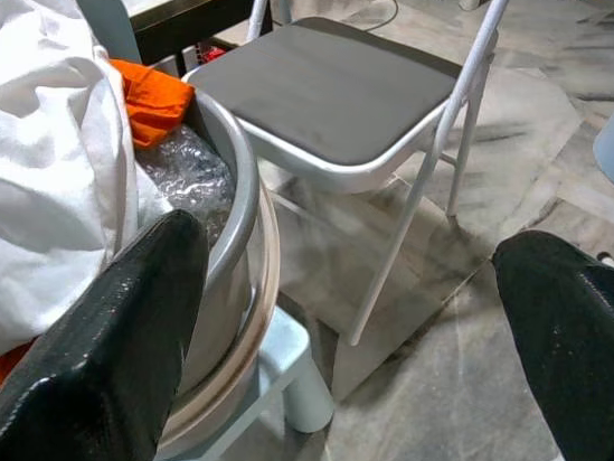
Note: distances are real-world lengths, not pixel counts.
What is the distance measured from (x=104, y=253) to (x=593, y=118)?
1.388m

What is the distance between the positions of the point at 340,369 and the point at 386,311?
0.511ft

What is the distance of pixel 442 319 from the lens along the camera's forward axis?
90.5cm

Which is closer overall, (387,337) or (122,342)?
(122,342)

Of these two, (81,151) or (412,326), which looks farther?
(412,326)

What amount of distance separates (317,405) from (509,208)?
2.184ft

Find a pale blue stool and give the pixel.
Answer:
[292, 384]

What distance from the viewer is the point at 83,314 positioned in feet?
0.208

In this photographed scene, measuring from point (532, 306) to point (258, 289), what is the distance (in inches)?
12.84

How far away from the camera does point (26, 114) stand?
0.306 meters

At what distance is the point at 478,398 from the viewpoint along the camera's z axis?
80.6cm

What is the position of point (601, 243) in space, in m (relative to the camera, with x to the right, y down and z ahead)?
(0.662, 0.029, 0.992)

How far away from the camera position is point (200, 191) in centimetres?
38.6

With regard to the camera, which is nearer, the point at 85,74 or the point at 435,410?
the point at 85,74

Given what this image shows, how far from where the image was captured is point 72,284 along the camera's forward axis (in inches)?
10.84

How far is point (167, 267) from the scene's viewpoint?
0.079 metres

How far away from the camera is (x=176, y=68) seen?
98.0cm

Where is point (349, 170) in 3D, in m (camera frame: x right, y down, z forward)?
(0.055, -0.077, 0.586)
